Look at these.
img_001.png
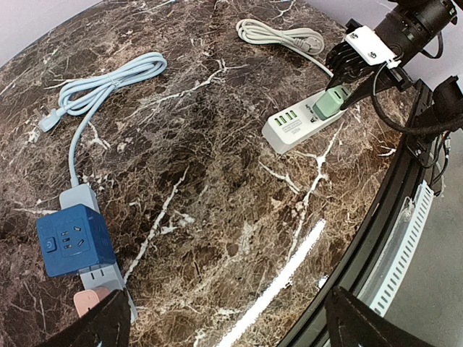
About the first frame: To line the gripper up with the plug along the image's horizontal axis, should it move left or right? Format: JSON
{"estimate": "left"}
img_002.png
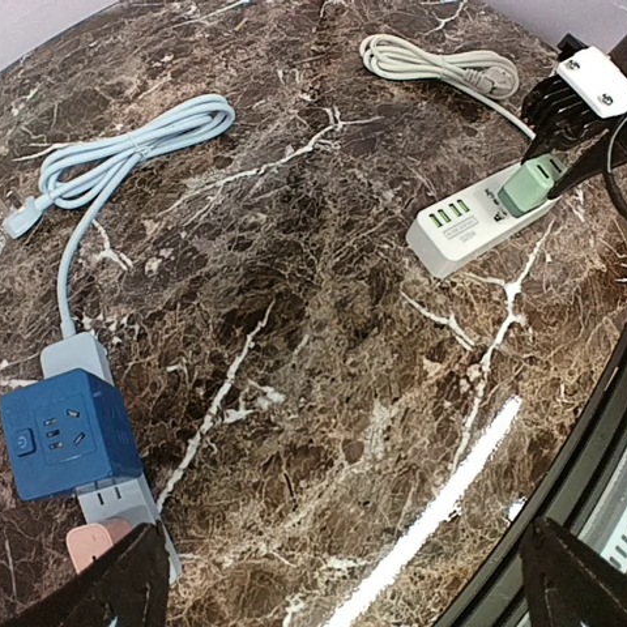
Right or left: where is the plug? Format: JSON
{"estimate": "left"}
